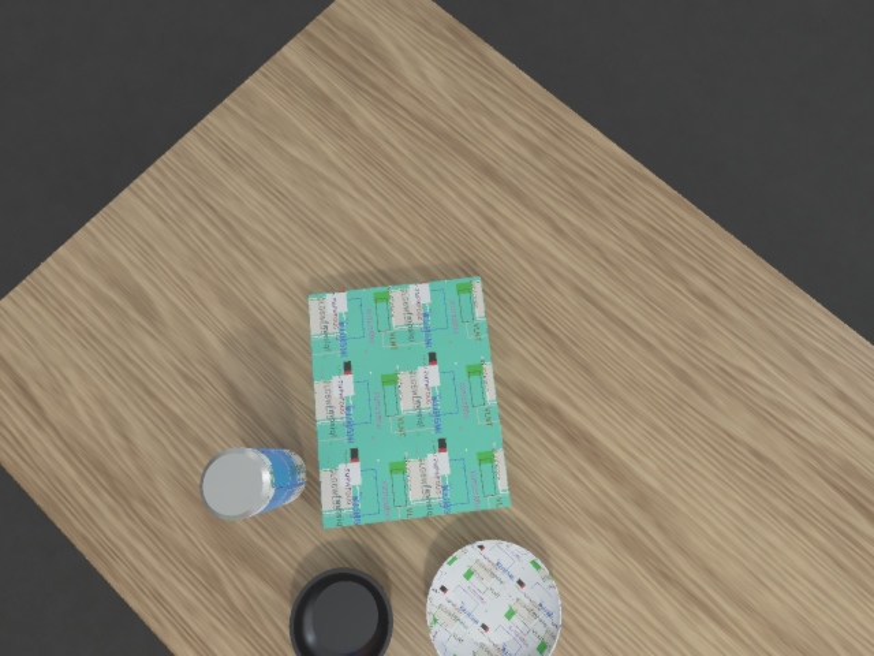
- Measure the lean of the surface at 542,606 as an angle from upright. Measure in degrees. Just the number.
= 53
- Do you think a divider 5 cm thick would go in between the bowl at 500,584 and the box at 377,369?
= no
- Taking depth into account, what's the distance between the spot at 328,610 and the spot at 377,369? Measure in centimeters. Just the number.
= 23
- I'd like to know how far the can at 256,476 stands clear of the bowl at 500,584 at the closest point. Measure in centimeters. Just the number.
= 15
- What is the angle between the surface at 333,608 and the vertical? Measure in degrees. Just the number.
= 90
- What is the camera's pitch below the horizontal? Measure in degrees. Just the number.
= 78
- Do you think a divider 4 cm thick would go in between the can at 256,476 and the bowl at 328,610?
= yes
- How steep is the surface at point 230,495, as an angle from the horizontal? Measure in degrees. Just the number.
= 0
